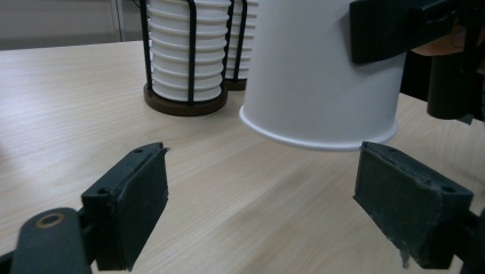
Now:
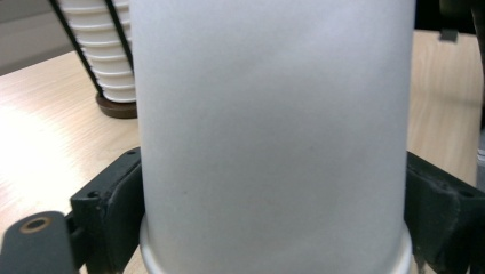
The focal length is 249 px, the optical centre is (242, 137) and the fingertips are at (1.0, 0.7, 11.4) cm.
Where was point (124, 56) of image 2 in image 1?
[187, 60]
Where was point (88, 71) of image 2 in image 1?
[147, 63]
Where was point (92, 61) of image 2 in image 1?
[153, 56]
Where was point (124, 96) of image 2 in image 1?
[174, 94]
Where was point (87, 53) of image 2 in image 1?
[152, 48]
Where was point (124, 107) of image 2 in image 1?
[170, 104]
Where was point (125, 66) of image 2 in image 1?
[184, 69]
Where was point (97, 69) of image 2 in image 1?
[156, 64]
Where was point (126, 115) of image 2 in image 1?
[170, 111]
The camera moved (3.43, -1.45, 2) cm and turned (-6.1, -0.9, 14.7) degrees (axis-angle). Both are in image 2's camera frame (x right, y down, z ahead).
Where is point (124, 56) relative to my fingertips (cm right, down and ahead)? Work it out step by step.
Same point in image 1: (187, 60)
Lens distortion: small
With the camera's turn undone = (187, 60) rotated by (6.1, 0.9, -14.7) degrees = (167, 47)
Disparity in x = 167 − 124 = 43 px
Pixels from centre = 167 − 242 = -75 px
Depth = (focal length × move right − pixels from centre × move ahead) / disparity = (249 × 3.43 − (-75) × 2) / 43 = (854.07 − (-150)) / 43 = 1004.07 / 43 = 23.4 cm
Right of the camera ≈ -11.2 cm
Down from the camera ≈ -7.6 cm
Offset = (right, down, depth) − fingertips = (-11.2, -7.6, 23.4) − (1.0, 0.7, 11.4) = (-12.2, -8.3, 12.0) cm
Would the fingertips close on that exact spot? no
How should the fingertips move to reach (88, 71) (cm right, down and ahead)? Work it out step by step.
Same point in image 1: (147, 63)
Lens distortion: small
With the camera's turn undone = (147, 63) rotated by (6.1, 0.9, -14.7) degrees = (129, 61)
Disparity in x = 129 − 88 = 41 px
Pixels from centre = 129 − 242 = -113 px
Depth = (focal length × move right − pixels from centre × move ahead) / disparity = (249 × 3.43 − (-113) × 2) / 41 = (854.07 − (-226)) / 41 = 1080.07 / 41 = 26.3 cm
Right of the camera = (x − centre x) × depth / focal length = (88 − 242) × 26.3 / 249 = -16.3 cm
Down from the camera = (y − centre y) × depth / focal length = (71 − 137) × 26.3 / 249 = -7.0 cm
Offset = (right, down, depth) − fingertips = (-16.3, -7.0, 26.3) − (1.0, 0.7, 11.4) = (-17.3, -7.7, 14.9) cm
Would the fingertips close on that exact spot? no
